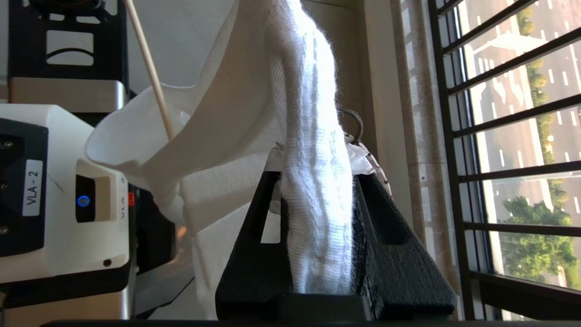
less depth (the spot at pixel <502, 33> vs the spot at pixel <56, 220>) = the spot at pixel <56, 220>
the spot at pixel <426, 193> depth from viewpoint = 84.9 cm
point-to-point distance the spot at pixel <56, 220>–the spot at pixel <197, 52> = 85.3 cm
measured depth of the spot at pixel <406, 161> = 91.8 cm
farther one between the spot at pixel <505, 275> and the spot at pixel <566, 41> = the spot at pixel <505, 275>
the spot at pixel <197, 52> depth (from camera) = 97.6 cm
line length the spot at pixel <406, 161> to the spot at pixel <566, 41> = 45.0 cm
